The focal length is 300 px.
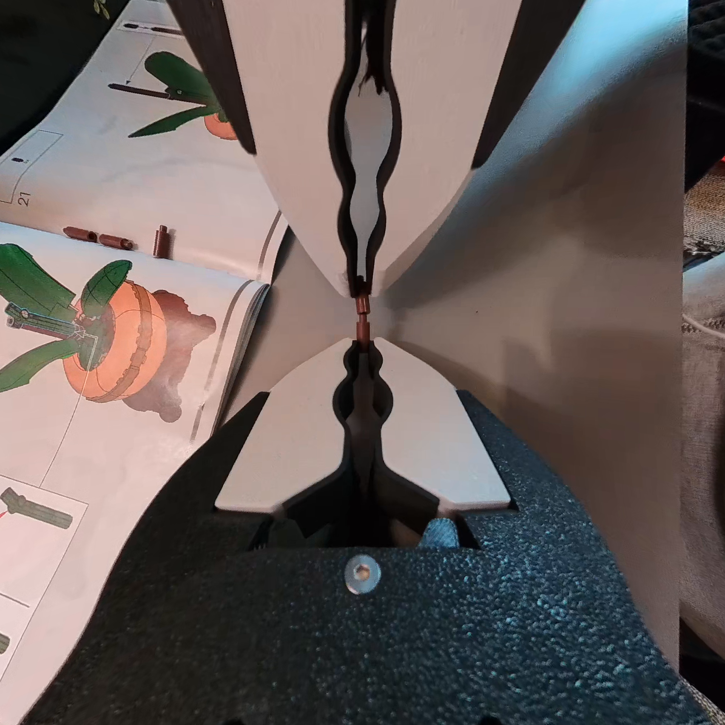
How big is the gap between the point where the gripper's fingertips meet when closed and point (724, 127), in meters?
0.400

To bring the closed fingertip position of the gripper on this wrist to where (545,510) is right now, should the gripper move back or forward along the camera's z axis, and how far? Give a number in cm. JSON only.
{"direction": "back", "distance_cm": 8.2}

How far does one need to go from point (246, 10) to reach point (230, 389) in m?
0.123

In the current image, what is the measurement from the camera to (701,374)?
160mm

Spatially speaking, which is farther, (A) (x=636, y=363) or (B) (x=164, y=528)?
(A) (x=636, y=363)

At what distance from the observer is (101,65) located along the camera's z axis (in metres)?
0.202

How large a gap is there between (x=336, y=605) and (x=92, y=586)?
0.465 feet

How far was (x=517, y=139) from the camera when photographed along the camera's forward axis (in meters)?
0.176

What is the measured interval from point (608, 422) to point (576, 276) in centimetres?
7.2

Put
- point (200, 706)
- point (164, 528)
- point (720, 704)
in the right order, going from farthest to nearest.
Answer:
point (720, 704) → point (164, 528) → point (200, 706)

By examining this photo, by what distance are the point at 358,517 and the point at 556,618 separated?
3.64 inches

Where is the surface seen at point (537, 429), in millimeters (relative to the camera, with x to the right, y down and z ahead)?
(77, 29, 134)

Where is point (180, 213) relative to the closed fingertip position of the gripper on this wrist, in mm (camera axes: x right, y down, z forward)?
(-101, -74, 24)

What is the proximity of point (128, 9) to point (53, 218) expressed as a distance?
0.576 ft

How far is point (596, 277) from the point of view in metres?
0.152

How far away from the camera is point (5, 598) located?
123mm

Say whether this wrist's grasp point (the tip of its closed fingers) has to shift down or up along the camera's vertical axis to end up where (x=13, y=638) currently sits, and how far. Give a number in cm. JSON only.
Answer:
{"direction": "down", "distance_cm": 11.7}

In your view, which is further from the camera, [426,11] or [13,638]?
[13,638]

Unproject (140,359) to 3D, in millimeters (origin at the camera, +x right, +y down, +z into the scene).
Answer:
(-105, -1, 143)

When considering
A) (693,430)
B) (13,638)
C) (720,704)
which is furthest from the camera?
(720,704)

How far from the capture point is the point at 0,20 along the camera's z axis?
163mm

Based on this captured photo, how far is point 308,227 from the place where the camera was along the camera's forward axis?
0.317 feet

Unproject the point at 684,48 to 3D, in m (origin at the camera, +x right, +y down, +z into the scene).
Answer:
(0.201, -0.196, 0.190)

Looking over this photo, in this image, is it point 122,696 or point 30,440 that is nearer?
point 122,696

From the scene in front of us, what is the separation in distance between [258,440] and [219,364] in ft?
0.253

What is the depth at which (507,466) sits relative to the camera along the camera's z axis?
0.233ft

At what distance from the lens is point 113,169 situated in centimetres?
17.8
